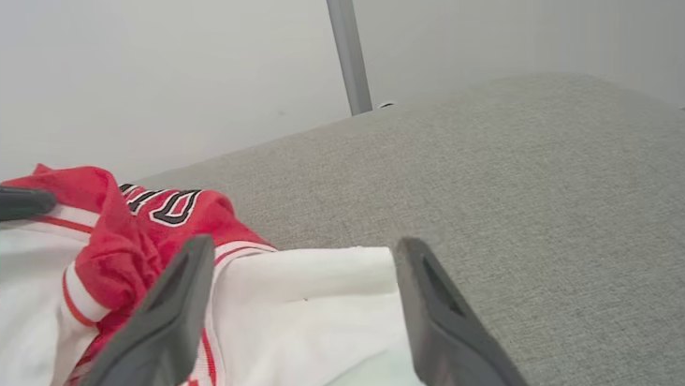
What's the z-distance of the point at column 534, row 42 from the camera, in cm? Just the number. 68.6
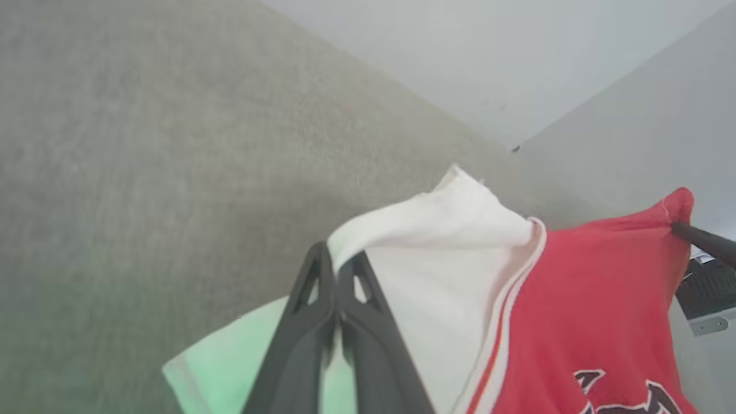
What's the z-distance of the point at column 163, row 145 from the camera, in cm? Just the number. 16.8
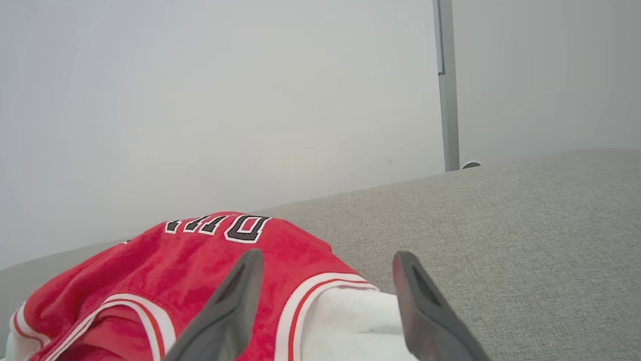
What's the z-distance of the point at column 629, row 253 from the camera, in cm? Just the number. 22.9
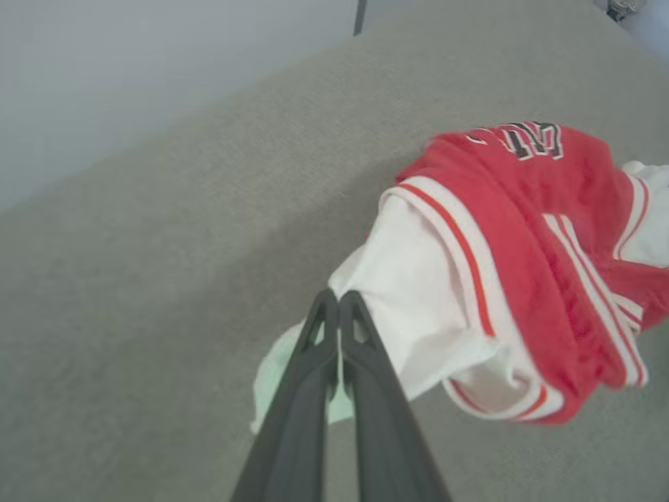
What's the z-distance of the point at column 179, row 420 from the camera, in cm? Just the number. 22.2
